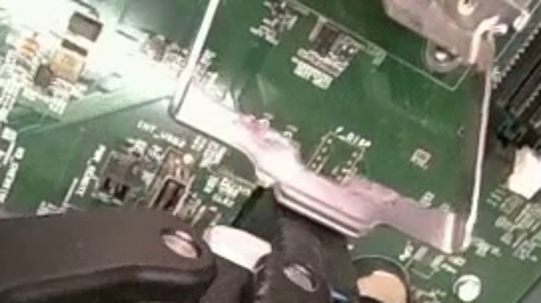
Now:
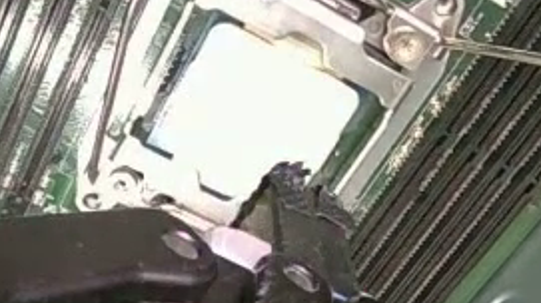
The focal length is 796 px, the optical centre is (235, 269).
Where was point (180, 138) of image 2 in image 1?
out of view
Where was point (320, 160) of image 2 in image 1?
out of view
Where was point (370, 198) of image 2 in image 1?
out of view
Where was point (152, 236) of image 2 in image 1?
on the gripper
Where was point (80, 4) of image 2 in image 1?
out of view
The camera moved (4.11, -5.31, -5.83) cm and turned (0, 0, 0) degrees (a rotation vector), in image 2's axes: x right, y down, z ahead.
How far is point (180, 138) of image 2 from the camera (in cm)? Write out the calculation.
Same point in image 1: out of view, so can't triangulate
Depth: about 21.1 cm
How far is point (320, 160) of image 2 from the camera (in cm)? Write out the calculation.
Same point in image 1: out of view, so can't triangulate
Depth: about 21.4 cm
